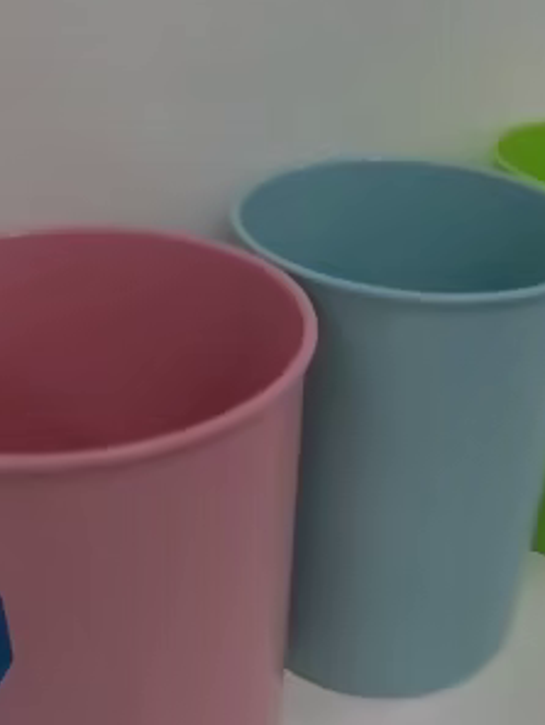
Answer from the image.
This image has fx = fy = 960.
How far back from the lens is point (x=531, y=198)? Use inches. Maybe 18.2 inches.
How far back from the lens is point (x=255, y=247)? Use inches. Maybe 15.8 inches.
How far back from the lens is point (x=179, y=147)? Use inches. Maybe 17.3 inches.
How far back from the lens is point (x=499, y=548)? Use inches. Maybe 17.7 inches.
